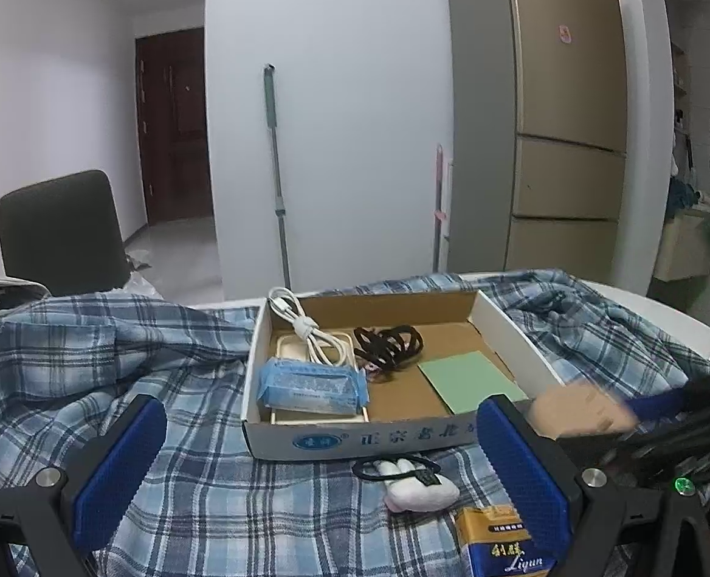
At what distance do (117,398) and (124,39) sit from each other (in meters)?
4.100

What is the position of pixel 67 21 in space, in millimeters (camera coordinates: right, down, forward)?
(-2014, -1960, 1544)

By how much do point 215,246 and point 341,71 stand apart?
7.289 ft

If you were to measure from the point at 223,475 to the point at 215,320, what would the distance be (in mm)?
168

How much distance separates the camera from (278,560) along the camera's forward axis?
0.546 ft

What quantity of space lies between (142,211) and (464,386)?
4.128 m

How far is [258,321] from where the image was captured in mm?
336

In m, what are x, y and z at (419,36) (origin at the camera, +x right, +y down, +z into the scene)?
(0.274, -0.986, 1.212)

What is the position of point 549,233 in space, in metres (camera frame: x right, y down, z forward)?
(0.638, -0.176, 1.092)

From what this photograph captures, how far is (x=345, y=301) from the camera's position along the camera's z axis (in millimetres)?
395

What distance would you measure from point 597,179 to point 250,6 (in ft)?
4.506

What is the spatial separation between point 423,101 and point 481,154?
333 millimetres

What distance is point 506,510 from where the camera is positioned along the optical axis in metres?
0.184

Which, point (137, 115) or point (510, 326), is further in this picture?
point (137, 115)

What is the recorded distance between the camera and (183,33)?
2944 mm

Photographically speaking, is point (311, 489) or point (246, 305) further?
point (246, 305)

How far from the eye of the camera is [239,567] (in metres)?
0.160

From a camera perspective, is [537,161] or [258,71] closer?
[537,161]

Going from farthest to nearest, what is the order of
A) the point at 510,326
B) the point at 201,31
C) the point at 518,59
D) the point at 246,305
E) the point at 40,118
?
the point at 201,31 > the point at 40,118 > the point at 518,59 > the point at 246,305 > the point at 510,326

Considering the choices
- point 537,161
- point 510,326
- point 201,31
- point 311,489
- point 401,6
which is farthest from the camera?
point 201,31

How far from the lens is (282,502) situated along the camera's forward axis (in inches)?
7.88

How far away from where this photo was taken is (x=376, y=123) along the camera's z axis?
133.1cm

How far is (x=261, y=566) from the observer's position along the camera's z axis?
0.531 feet
